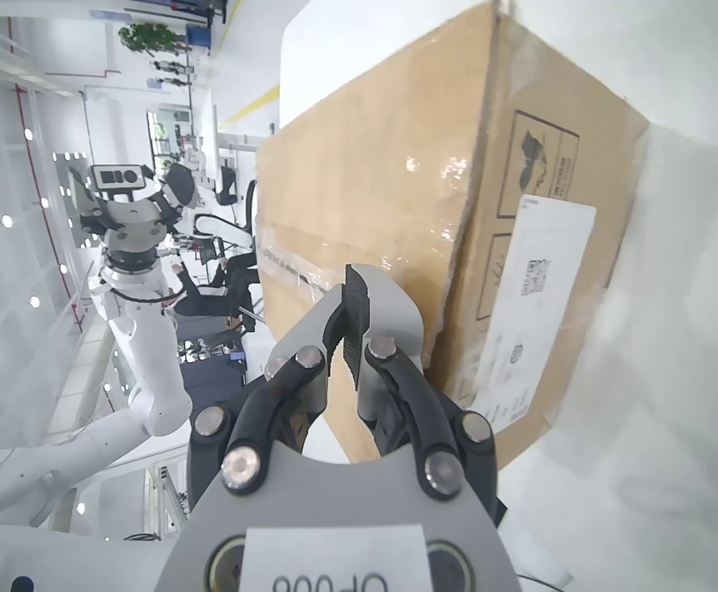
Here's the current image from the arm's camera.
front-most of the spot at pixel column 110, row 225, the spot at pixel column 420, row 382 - The spot at pixel column 420, row 382.
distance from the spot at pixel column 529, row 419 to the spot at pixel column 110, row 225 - 455mm.
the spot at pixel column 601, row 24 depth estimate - 142mm.
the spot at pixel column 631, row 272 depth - 154mm.
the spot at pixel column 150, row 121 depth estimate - 5037mm.
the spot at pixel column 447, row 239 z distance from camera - 95mm.
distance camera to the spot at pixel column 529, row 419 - 174mm.
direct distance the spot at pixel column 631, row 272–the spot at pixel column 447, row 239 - 154mm.
